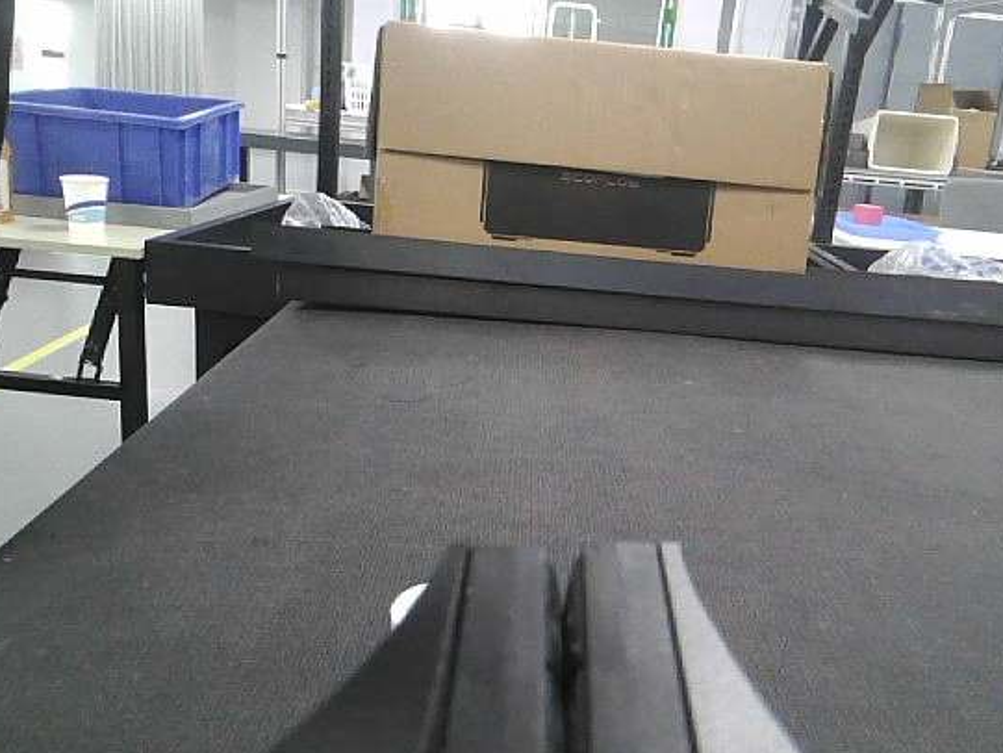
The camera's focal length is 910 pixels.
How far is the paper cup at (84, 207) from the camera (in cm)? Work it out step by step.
Actual size ≈ 9.2 cm
Edge pixels: (84, 175), (84, 234)
Apparent size = 234 - 175 = 59 px
Distance from the camera = focal length × actual size / apparent size = 910 × 9.2 / 59 = 141.9 cm
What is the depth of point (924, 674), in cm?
41.1
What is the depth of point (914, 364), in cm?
92.3
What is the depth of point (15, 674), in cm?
36.1
